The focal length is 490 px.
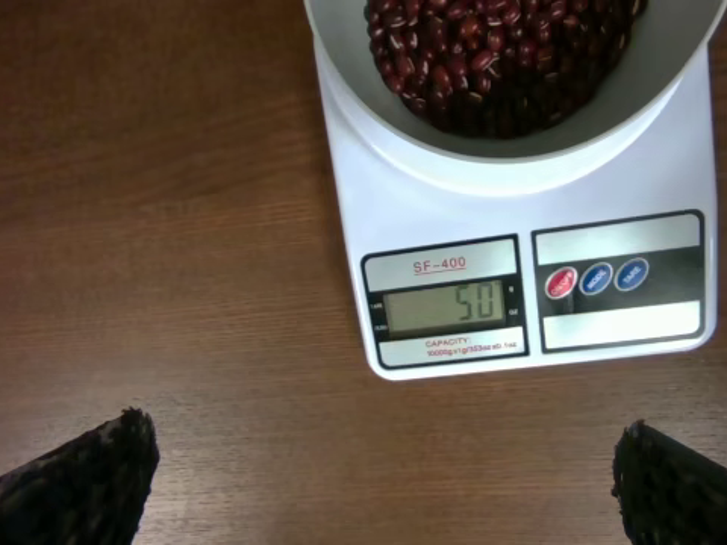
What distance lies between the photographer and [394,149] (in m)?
0.188

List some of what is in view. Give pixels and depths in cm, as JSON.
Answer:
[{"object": "small white rectangular digital scale", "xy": [350, 199], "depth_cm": 21.2}, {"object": "red round button", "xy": [561, 283], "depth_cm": 20.5}, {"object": "grey LCD display", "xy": [439, 309], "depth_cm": 21.7}, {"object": "small dark red-brown beans", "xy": [492, 47], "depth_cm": 16.9}, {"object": "small round white bowl", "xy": [674, 82], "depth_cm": 12.7}]

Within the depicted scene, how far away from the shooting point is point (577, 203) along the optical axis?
0.196 m

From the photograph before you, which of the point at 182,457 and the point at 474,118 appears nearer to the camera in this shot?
the point at 474,118

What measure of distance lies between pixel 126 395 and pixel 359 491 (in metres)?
0.138

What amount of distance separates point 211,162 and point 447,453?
0.616ft

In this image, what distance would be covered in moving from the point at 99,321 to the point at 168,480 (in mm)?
96

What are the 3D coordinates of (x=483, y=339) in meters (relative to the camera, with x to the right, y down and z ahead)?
(0.054, 0.030, 0.217)

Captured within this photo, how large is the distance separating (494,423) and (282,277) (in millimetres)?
128

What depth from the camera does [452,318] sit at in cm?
21.8

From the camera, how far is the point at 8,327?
285 millimetres

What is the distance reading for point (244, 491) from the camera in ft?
0.890

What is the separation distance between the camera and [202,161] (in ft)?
0.819

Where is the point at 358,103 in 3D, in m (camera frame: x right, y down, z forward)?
(-0.001, -0.050, 0.145)

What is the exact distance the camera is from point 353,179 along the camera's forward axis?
0.210 m

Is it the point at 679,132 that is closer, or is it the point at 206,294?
the point at 679,132

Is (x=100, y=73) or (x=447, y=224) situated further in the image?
(x=100, y=73)

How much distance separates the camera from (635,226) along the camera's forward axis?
0.637 feet
